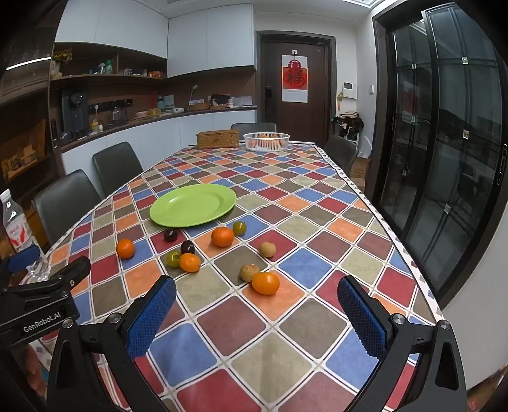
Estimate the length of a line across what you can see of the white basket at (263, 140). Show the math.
Physical span ≈ 23.6 cm
Opposite edges: (244, 142), (288, 142)
Span in the image = 288 - 244 = 44 px
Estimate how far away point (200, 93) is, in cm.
200.1
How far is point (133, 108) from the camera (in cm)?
159.6
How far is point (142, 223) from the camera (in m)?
0.42
